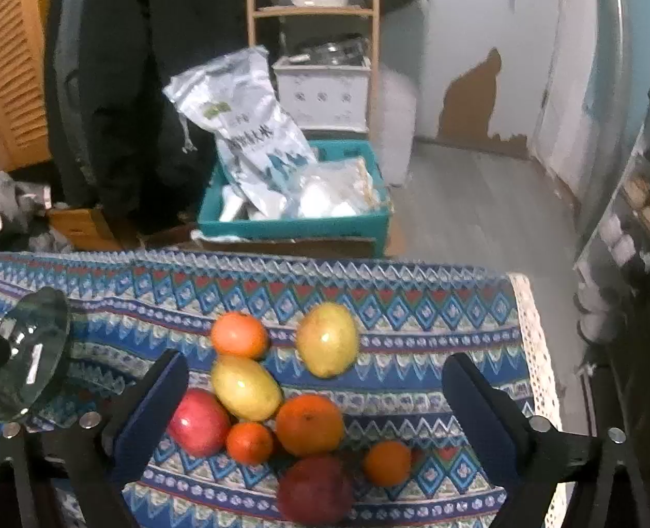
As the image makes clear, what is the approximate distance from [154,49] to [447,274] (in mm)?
674

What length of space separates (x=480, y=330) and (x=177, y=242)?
0.838 m

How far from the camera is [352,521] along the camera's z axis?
0.233m

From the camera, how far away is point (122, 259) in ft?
1.477

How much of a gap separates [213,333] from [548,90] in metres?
1.841

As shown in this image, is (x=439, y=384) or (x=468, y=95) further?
(x=468, y=95)

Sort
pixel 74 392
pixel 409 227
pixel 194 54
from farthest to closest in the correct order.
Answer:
pixel 409 227 → pixel 194 54 → pixel 74 392

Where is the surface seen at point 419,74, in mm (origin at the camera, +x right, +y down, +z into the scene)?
(318, -631, 896)

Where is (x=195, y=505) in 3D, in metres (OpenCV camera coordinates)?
(-0.127, 0.242, 0.232)

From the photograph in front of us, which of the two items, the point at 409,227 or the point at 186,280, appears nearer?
the point at 186,280

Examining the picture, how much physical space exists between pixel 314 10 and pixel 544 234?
113.2cm

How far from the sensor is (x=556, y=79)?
43.18 inches

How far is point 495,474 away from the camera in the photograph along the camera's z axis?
64 millimetres

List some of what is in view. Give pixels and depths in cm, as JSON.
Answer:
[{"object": "dark red apple", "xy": [315, 489], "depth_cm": 20.9}, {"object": "patterned tablecloth", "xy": [405, 326], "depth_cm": 39.2}, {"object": "wooden shelf", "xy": [312, 10], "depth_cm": 55.6}]

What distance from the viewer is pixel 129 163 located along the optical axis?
58.8 centimetres

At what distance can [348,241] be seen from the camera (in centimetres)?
58.8

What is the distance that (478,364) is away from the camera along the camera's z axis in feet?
1.134

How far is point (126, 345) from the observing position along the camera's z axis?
13.69 inches
